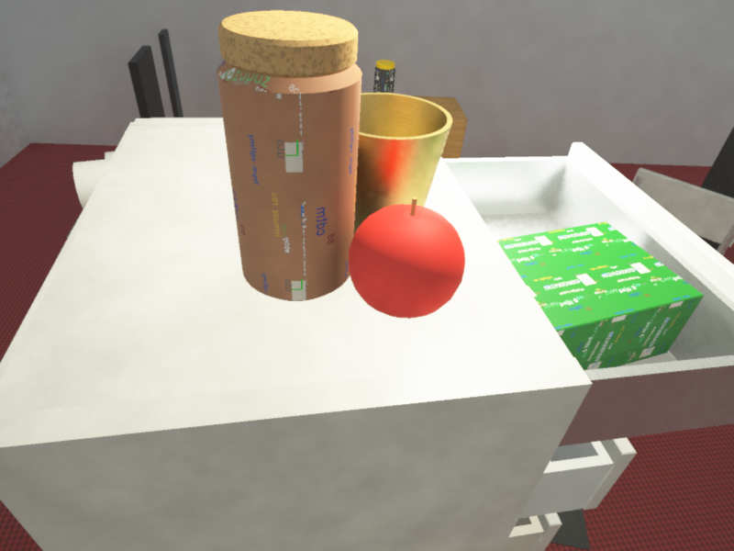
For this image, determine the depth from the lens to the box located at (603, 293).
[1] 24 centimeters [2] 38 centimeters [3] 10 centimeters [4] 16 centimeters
2
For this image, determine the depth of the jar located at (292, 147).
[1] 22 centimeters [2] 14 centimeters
1
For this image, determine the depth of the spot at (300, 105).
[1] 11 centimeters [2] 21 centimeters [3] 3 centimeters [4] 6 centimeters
2
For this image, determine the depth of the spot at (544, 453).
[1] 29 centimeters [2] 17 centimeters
1
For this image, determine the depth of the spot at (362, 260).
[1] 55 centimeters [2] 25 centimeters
2
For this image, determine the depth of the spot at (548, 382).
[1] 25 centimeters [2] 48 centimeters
1
